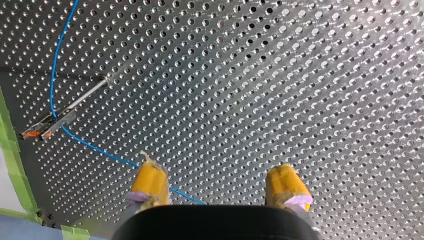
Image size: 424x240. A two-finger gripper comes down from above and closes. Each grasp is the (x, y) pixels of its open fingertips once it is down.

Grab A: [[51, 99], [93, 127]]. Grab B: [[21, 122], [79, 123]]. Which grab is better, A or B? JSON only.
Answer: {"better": "B", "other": "misses"}

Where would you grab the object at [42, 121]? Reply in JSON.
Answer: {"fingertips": [[37, 109], [64, 136]]}

